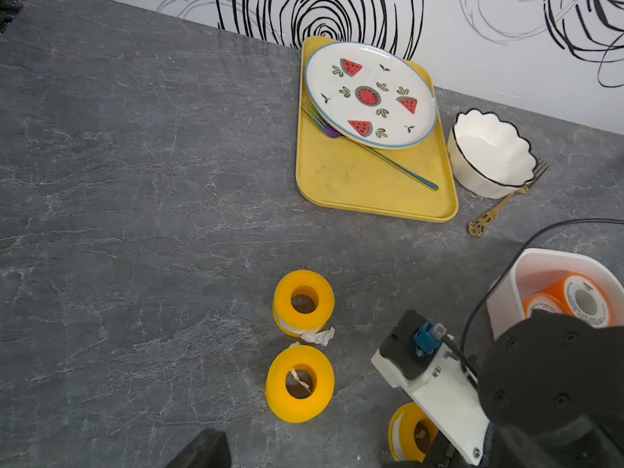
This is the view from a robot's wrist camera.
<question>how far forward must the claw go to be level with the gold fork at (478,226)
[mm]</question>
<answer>About 366 mm.</answer>
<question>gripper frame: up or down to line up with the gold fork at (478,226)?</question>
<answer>Down.</answer>
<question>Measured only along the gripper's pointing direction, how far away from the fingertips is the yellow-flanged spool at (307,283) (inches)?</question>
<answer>About 8.6 in.</answer>
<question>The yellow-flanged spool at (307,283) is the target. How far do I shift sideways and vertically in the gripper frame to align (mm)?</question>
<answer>Left by 50 mm; down by 86 mm.</answer>
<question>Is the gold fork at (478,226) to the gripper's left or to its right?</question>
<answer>Right.</answer>
